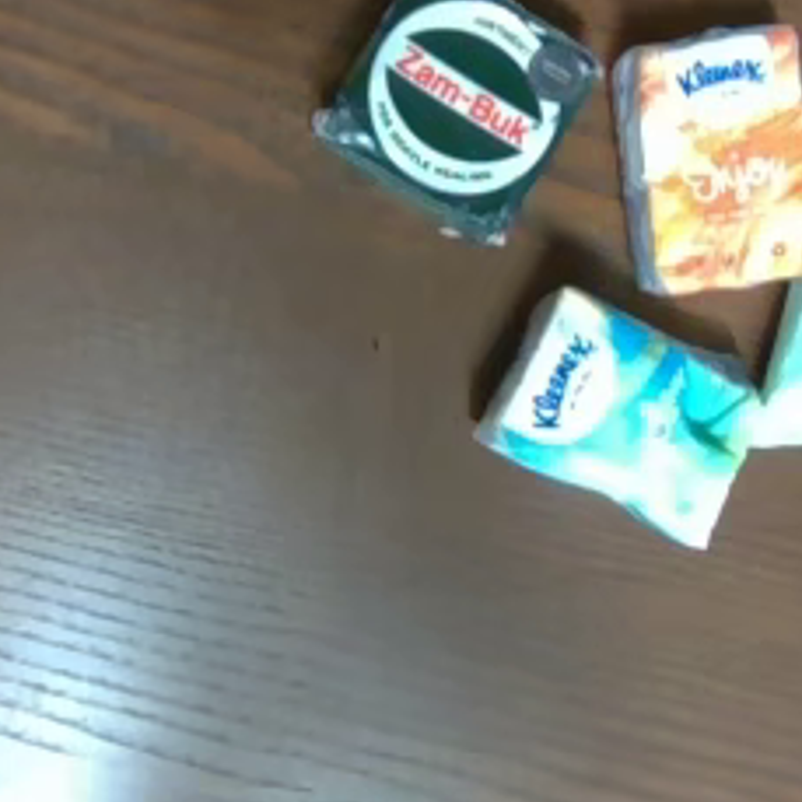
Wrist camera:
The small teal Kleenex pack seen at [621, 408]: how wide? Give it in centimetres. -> Approximately 4.8cm.
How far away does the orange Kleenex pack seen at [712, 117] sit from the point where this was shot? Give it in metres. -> I'd say 0.328m.
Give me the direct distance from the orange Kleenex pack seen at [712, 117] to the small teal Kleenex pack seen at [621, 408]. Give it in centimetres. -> 8.8cm
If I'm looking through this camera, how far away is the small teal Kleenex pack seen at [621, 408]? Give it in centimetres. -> Around 32.2cm.
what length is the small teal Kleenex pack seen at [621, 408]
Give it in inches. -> It's about 2.8in long.
